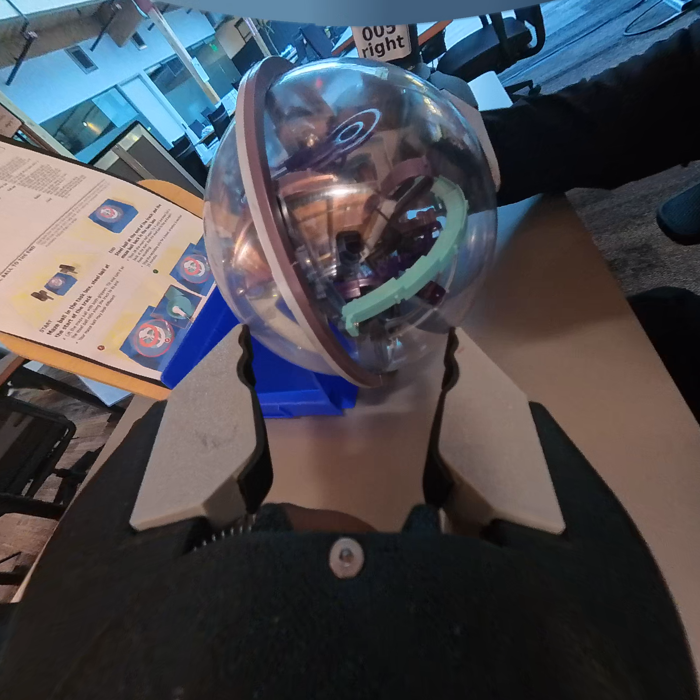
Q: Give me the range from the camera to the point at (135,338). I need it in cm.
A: 37.1 centimetres
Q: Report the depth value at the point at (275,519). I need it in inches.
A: 2.3 inches
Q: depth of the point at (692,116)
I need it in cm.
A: 25.4 centimetres
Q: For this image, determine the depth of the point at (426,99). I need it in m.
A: 0.119 metres
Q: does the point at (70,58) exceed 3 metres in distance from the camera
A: yes
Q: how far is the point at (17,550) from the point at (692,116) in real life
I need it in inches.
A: 136.7 inches
